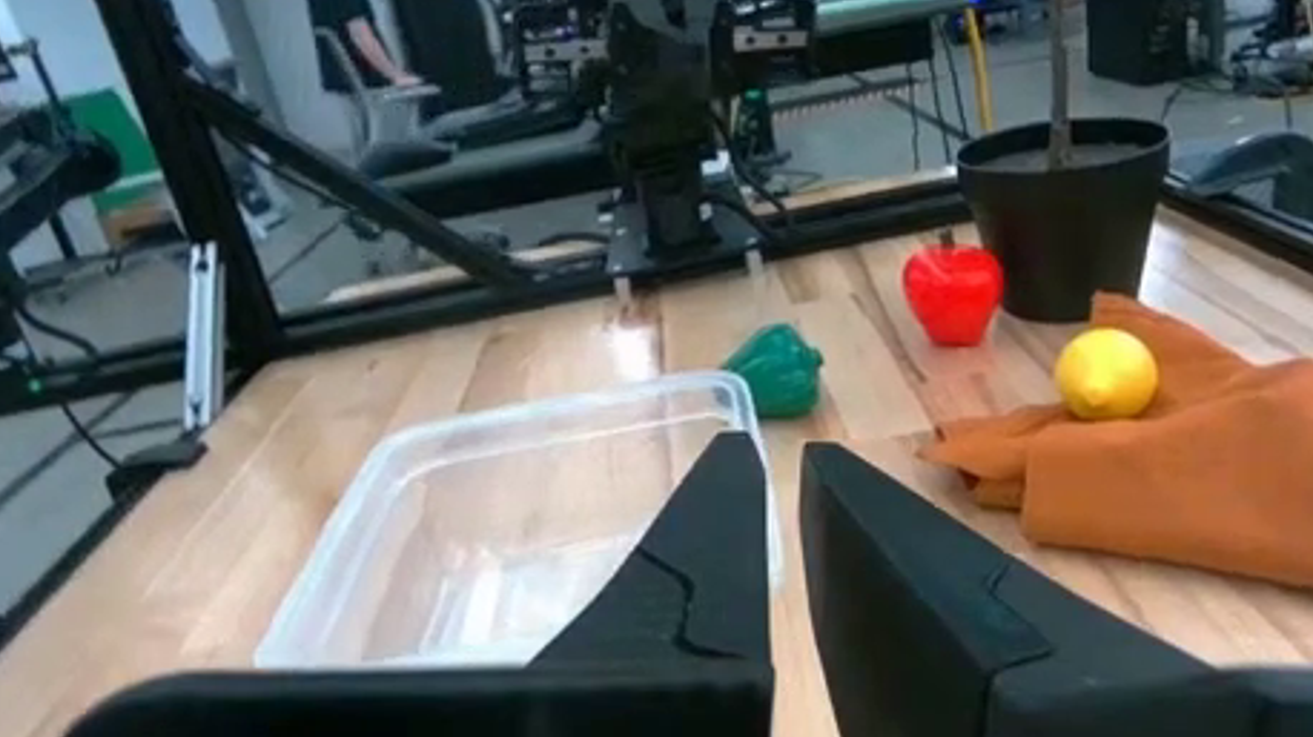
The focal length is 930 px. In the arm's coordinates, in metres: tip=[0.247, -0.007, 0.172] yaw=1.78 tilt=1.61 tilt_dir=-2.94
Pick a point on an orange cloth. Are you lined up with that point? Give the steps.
Orange cloth: at (1271, 480)
Spot straight below the gripper: below the image
Offset right in the image ~ 0.178 m
Offset up in the image ~ 0.198 m
Image right, in the arm's axes = (cos(yaw), sin(yaw)) = (cos(1.78), sin(1.78)) = (-0.208, 0.978)
Image up, in the arm's axes = (-sin(yaw), cos(yaw)) = (-0.978, -0.208)
Move = offset right * image right + offset up * image up = 0.178 * (-0.208, 0.978) + 0.198 * (-0.978, -0.208) = (-0.231, 0.133) m
New position = tip + move = (0.247, -0.007) + (-0.231, 0.133) = (0.016, 0.126) m
Length of the move = sqrt((-0.231)**2 + 0.133**2) = 0.267 m
Lined up (within 0.02 m)? 0.267 >= 0.02, so no
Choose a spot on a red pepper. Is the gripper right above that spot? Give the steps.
Red pepper: at (953, 270)
Spot straight below the gripper: below the image
Offset right in the image ~ 0.126 m
Offset up in the image ~ 0.415 m
Image right, in the arm's axes = (cos(yaw), sin(yaw)) = (cos(1.78), sin(1.78)) = (-0.208, 0.978)
Image up, in the arm's axes = (-sin(yaw), cos(yaw)) = (-0.978, -0.208)
Move = offset right * image right + offset up * image up = 0.126 * (-0.208, 0.978) + 0.415 * (-0.978, -0.208) = (-0.432, 0.037) m
New position = tip + move = (0.247, -0.007) + (-0.432, 0.037) = (-0.185, 0.030) m
Length of the move = sqrt((-0.432)**2 + 0.037**2) = 0.434 m
Lined up (within 0.02 m)? 0.434 >= 0.02, so no
